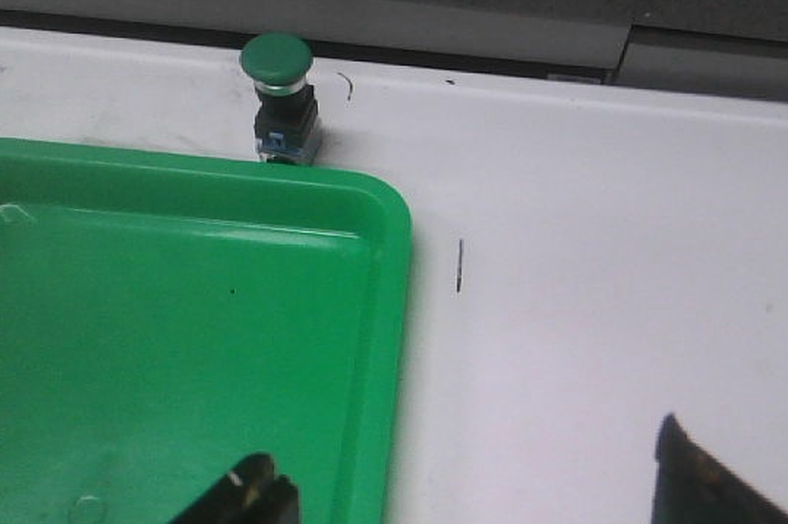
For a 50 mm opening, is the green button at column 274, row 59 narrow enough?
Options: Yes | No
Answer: Yes
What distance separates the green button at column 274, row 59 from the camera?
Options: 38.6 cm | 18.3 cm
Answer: 38.6 cm
